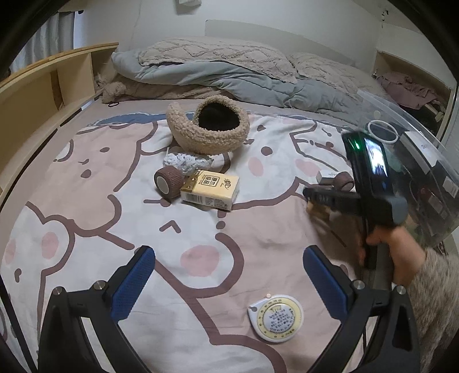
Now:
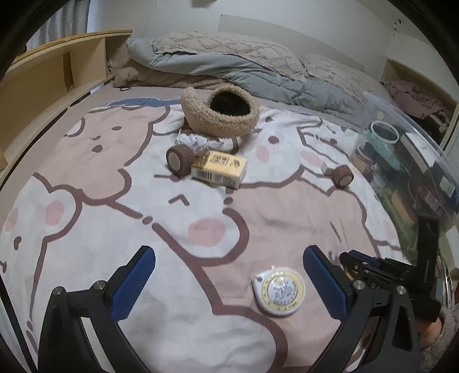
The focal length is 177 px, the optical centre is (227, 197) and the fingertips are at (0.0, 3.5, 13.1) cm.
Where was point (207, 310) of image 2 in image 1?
[205, 341]
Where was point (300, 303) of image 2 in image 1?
[298, 329]
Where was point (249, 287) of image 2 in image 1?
[245, 316]
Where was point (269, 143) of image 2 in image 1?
[262, 154]
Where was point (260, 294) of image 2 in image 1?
[256, 324]
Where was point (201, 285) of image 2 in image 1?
[197, 317]
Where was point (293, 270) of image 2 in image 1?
[289, 296]
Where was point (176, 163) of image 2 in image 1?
[164, 187]
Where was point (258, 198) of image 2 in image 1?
[252, 219]
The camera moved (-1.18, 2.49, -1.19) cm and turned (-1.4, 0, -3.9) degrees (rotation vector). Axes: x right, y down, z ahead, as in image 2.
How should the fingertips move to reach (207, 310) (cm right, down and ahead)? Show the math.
Match in image 1: (205, 341)
Lens distortion: too large to triangulate
Estimated depth ≈ 14.1 cm
Right of the camera ≈ -1.9 cm
Down from the camera ≈ 10.7 cm
Offset = (right, down, depth) − fingertips = (-1.9, 10.7, 14.1) − (0.0, 3.5, 13.1) = (-1.9, 7.2, 1.0) cm
Between the fingers? no
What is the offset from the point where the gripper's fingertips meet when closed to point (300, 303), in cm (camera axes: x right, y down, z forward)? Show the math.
Match in image 1: (298, 329)
Lens distortion: too large to triangulate
Estimated depth ≈ 14.2 cm
Right of the camera ≈ 7.2 cm
Down from the camera ≈ 10.6 cm
Offset = (right, down, depth) − fingertips = (7.2, 10.6, 14.2) − (0.0, 3.5, 13.1) = (7.2, 7.1, 1.1) cm
Between the fingers? no
